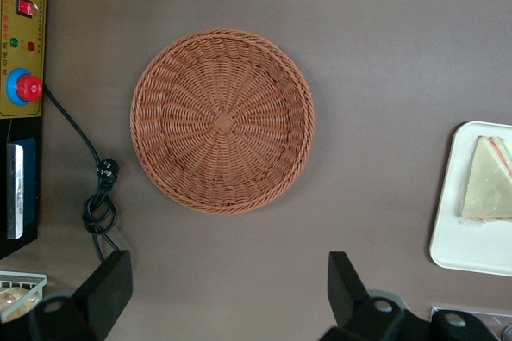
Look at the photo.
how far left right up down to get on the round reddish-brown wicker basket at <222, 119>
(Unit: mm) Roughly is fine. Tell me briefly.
About 44 millimetres left and 35 millimetres up.
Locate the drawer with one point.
I can't find the drawer in this picture.
